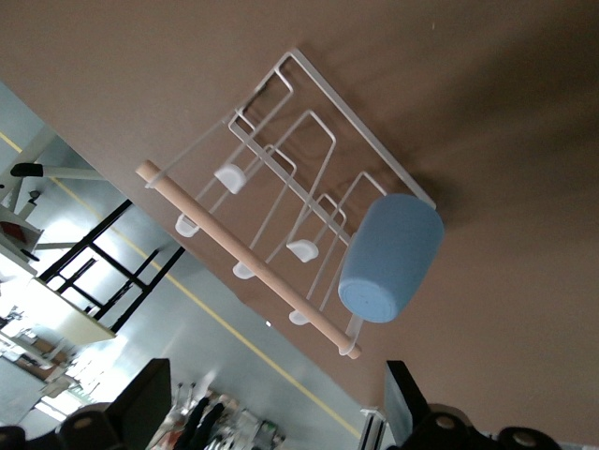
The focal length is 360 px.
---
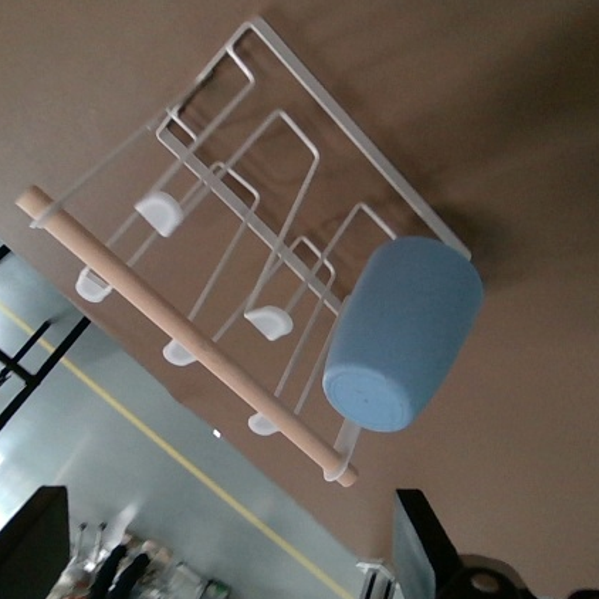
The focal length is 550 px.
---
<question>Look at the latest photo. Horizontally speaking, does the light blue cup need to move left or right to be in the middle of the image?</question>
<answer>left</answer>
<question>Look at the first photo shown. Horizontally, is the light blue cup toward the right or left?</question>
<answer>right</answer>
